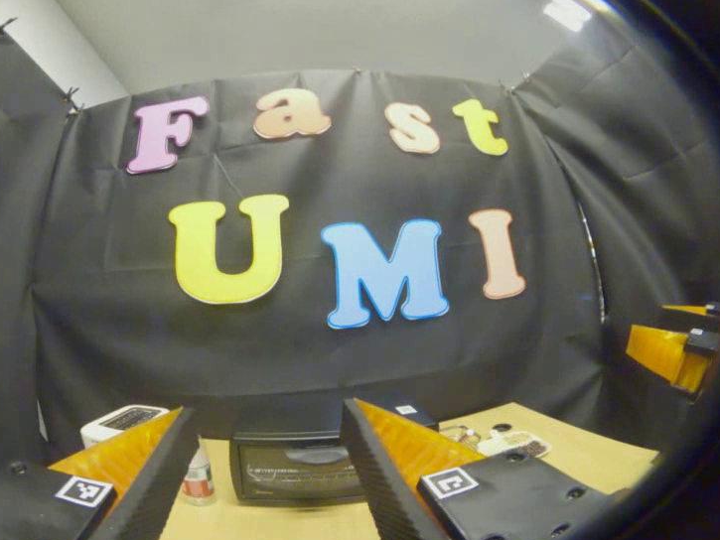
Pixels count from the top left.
What's the distance from my viewpoint to the point at (x=466, y=62), in cm? Format: JSON Answer: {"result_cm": 171.7}
From the camera, how far is the point at (x=106, y=351), in cm? Format: JSON Answer: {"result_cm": 68.2}
Which is at less depth: the point at (x=311, y=462) or the point at (x=68, y=178)? Format: JSON Answer: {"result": "point at (x=311, y=462)"}
